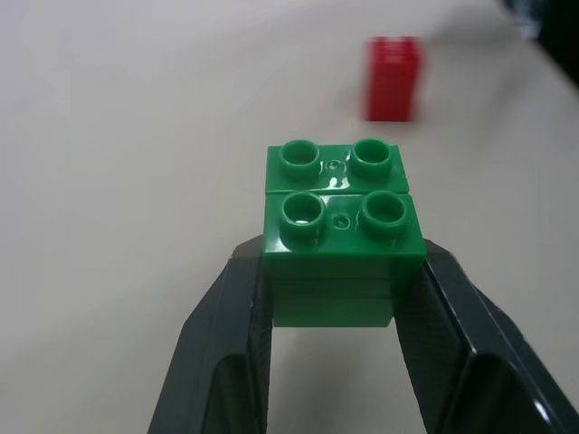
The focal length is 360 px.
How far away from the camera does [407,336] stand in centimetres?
8.1

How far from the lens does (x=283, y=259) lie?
0.076 m

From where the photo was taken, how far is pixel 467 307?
0.063 meters

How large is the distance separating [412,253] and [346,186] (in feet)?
0.073

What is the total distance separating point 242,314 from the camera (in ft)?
0.210

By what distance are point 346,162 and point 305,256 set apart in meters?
0.029

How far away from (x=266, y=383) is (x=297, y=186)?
0.144ft

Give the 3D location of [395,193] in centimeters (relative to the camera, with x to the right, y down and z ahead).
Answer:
(2.4, -0.6, 8.2)

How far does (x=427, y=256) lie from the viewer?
0.076 metres

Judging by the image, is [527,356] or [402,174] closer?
[527,356]

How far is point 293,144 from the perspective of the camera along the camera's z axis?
8.9 centimetres

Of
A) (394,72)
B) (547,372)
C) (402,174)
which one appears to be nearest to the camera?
(547,372)

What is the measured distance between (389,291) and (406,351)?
1.4cm

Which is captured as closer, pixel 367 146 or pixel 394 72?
pixel 367 146

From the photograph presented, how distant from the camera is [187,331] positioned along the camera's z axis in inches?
2.49

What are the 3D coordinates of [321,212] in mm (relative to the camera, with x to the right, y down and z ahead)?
(7, -1, 75)

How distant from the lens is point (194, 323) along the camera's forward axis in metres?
0.064

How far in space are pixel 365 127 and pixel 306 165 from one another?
0.503 ft

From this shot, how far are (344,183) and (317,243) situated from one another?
0.018 m

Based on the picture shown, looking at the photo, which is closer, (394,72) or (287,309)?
(287,309)

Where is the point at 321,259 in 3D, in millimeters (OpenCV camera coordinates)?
(7, 9, 75)

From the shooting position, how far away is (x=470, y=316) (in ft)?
0.203

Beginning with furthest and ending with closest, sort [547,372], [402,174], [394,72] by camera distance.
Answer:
[394,72] → [402,174] → [547,372]
